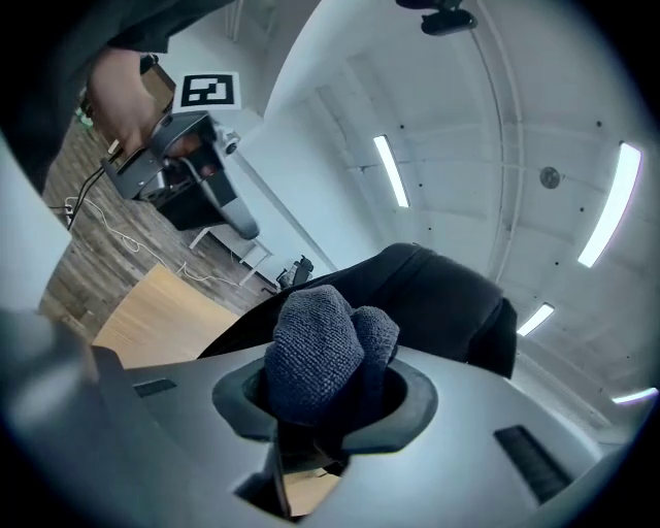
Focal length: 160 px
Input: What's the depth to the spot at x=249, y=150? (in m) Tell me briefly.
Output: About 2.26 meters.
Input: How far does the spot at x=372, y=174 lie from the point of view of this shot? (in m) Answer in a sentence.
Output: The camera is 3.01 meters from the spot at x=372, y=174.
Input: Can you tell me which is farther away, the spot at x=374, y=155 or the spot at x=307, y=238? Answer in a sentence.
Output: The spot at x=307, y=238 is the more distant one.
